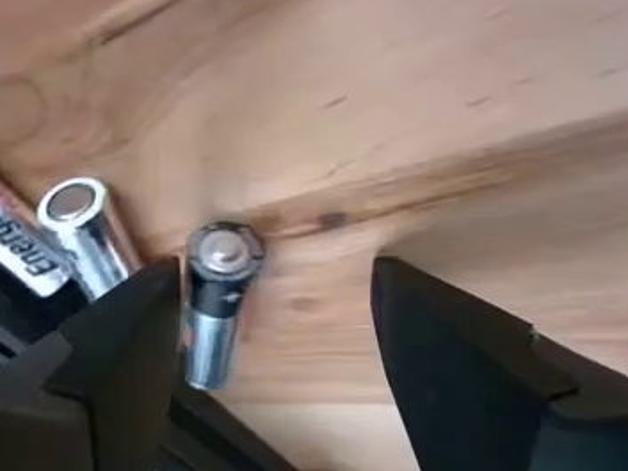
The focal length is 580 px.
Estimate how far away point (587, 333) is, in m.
0.109
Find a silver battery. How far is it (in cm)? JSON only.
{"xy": [79, 217], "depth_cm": 11.4}
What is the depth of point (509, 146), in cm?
8.3
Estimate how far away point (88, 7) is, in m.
0.086
